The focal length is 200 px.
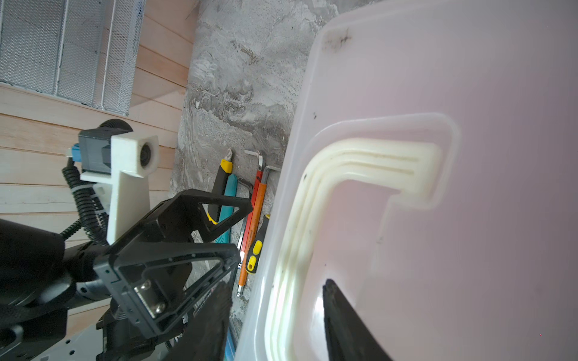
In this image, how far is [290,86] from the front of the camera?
0.296 m

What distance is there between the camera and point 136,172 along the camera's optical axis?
16.1cm

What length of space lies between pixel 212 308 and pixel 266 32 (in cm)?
38.6

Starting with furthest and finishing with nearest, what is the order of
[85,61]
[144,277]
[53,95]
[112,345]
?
[85,61] > [53,95] > [112,345] > [144,277]

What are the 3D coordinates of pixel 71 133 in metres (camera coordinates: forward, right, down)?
(0.499, -0.500, -0.101)

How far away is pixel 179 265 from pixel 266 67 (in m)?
0.298

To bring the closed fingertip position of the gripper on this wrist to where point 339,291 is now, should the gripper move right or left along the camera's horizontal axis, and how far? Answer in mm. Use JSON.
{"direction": "right", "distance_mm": 27}

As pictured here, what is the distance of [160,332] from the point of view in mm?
147

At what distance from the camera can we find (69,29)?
427 millimetres

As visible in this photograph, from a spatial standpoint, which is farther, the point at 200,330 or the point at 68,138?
the point at 68,138

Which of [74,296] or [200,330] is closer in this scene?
[200,330]

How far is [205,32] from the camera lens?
1.699 feet

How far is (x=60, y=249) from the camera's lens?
0.569 ft

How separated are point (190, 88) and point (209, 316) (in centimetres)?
59.0

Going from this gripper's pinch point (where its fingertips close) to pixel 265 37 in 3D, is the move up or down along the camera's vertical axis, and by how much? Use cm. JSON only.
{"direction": "up", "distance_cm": 27.3}

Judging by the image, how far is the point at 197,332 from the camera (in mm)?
64

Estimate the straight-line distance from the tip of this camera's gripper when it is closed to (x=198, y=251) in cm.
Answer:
7.7

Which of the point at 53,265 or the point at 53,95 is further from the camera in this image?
the point at 53,95

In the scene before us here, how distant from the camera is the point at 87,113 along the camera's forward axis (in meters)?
0.509

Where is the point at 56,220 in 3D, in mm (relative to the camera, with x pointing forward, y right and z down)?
(516, -556, 103)

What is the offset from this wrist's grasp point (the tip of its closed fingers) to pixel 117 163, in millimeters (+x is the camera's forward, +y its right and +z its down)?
(63, -122, -60)

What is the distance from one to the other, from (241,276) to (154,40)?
2.078 ft

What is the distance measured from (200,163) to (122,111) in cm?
19.4

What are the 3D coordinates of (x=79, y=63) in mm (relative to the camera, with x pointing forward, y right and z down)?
(443, -429, -234)

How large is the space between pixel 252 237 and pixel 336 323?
249 mm

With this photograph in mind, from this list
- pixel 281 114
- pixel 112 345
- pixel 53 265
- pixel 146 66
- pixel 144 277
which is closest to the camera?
pixel 144 277

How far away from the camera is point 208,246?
0.497 feet
